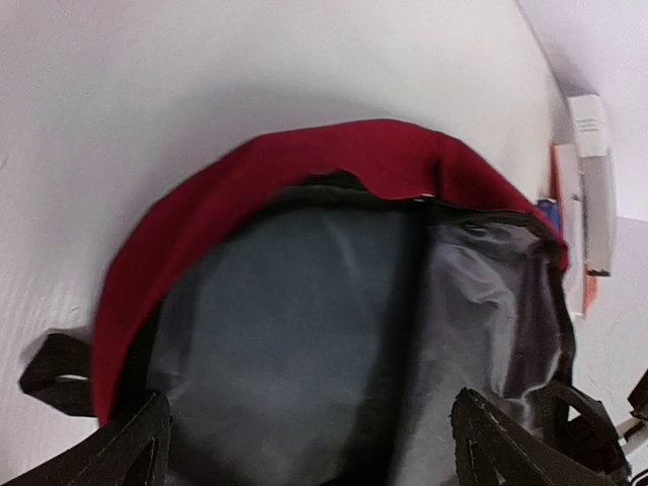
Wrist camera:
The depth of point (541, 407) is 0.216 meters.
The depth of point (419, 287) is 0.246 meters.
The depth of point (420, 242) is 0.247 meters.
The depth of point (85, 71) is 0.137 meters.
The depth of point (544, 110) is 0.411 meters.
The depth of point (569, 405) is 0.213 meters.
